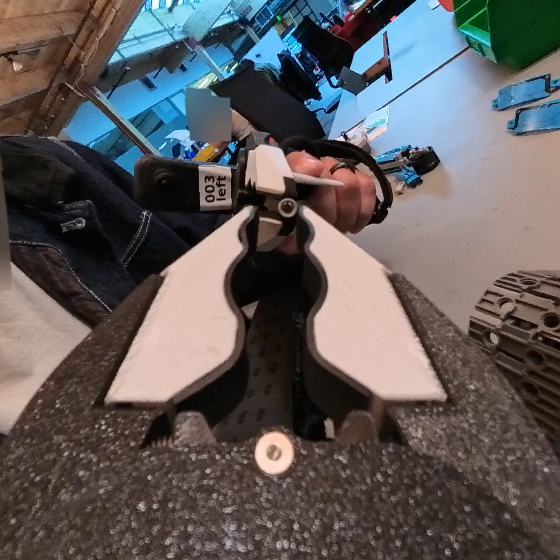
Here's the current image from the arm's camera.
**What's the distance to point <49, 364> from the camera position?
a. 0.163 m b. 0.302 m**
b

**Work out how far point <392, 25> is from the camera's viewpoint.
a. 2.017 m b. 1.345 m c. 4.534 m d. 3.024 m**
b

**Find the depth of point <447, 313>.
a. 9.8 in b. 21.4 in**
a

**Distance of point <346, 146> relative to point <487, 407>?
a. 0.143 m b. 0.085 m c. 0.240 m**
c

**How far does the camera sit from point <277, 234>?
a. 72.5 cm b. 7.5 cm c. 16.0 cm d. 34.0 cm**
c

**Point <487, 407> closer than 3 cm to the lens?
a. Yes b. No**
b

